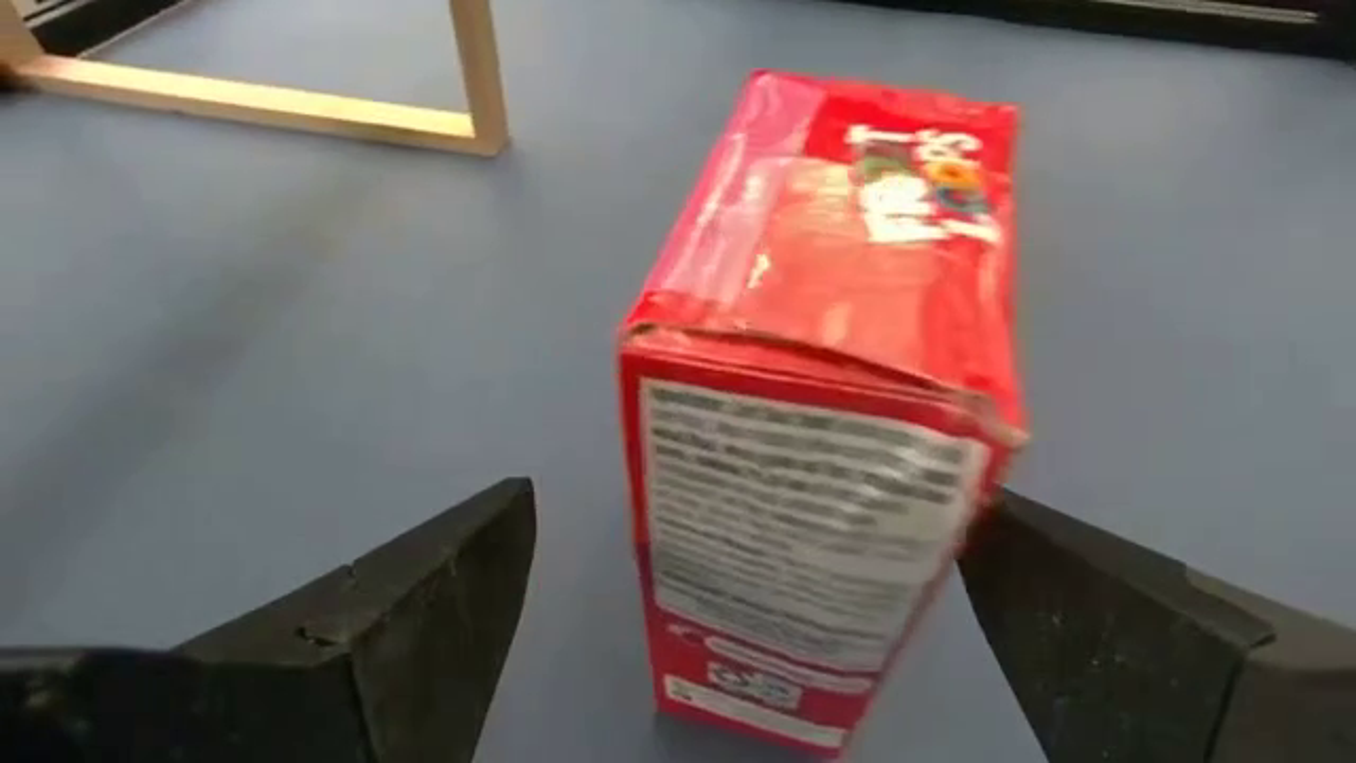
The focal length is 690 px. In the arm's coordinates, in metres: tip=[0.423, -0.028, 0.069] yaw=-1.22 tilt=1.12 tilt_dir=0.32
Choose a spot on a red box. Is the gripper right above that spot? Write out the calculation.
Red box: at (827, 416)
Where the gripper would land: (747, 508)
Error right in the picture ~ 0.001 m
Error up in the picture ~ -0.018 m (measured in the arm's xy plane; from this camera angle, the point appears above the landing spot)
Picture right, in the arm's axes = (cos(yaw), sin(yaw)) = (cos(-1.22), sin(-1.22)) = (0.344, -0.939)
Picture up, in the arm's axes = (-sin(yaw), cos(yaw)) = (0.939, 0.344)
Move = error right * picture right + error up * picture up = 0.001 * (0.344, -0.939) + (-0.018) * (0.939, 0.344) = (-0.017, -0.007) m
Target = tip + move = (0.423, -0.028) + (-0.017, -0.007) = (0.406, -0.035) m
Length of the move = sqrt((-0.017)**2 + (-0.007)**2) = 0.018 m
Lined up (within 0.02 m)? 0.018 < 0.02, so yes
